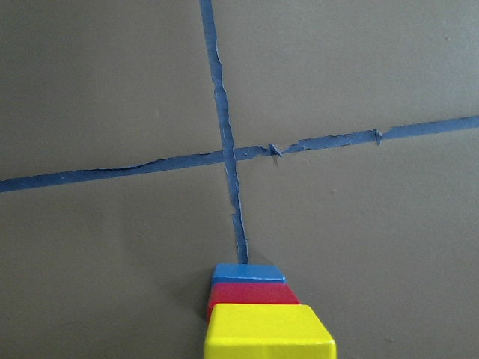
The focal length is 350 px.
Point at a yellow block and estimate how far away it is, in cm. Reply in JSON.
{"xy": [243, 330], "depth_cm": 14.7}
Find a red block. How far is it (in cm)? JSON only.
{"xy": [242, 293], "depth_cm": 20.4}
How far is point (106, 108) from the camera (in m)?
0.285
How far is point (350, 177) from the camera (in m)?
0.289
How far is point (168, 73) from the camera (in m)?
0.290
